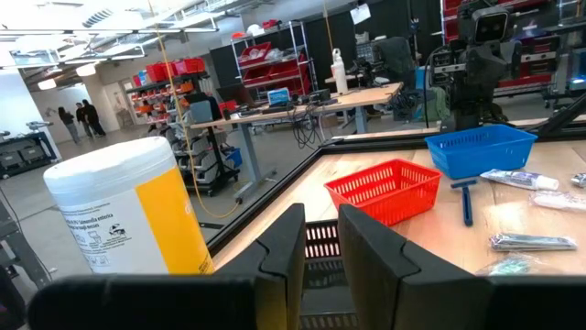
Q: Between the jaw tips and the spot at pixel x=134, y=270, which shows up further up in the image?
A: The jaw tips
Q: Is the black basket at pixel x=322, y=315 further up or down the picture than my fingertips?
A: Down
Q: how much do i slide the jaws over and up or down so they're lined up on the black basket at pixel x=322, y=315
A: 1.4 cm right, 15.9 cm down
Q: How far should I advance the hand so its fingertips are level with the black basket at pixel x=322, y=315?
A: Roughly 10.7 cm
